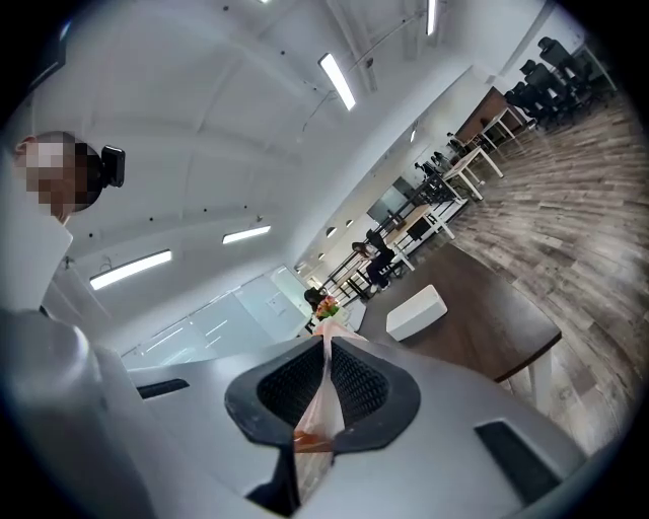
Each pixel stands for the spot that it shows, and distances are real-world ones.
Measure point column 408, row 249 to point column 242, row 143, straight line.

4.119 m

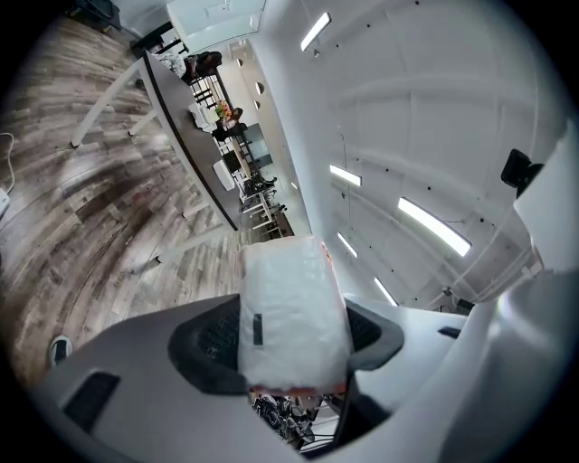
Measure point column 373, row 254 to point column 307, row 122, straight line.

4.688 m

